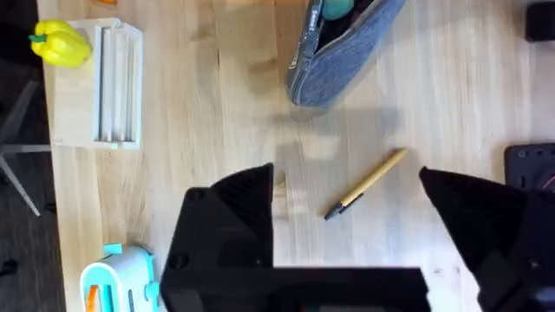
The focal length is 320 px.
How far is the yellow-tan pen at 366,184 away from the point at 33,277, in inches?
76.0in
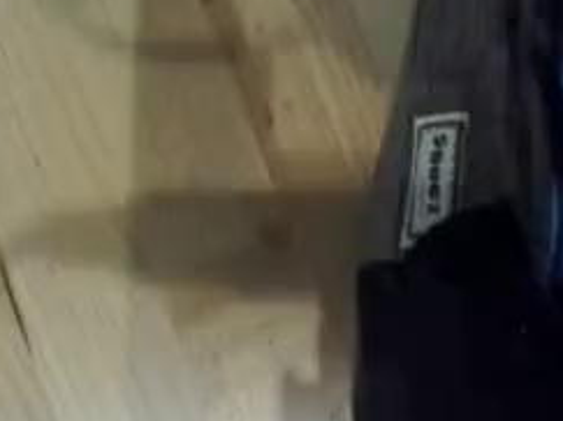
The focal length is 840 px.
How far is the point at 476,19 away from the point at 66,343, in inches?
6.5in
